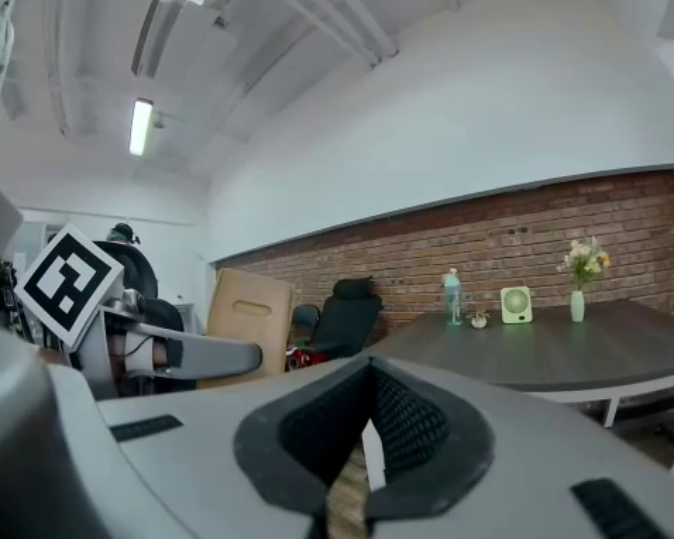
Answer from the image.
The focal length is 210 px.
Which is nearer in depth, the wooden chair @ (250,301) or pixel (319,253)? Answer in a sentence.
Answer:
Between the wooden chair @ (250,301) and pixel (319,253), the one more in the foreground is the wooden chair @ (250,301).
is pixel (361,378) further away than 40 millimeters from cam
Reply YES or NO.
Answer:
YES
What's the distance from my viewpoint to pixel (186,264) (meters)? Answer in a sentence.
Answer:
Looking through the camera, pixel (186,264) is about 3.532 meters away.
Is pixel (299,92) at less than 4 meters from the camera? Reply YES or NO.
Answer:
YES
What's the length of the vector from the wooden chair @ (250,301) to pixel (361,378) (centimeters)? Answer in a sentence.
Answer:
The distance from the wooden chair @ (250,301) to pixel (361,378) is 14.4 centimeters.
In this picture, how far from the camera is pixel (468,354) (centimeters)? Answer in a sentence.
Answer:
The distance between the lens and pixel (468,354) is 56.6 centimeters.
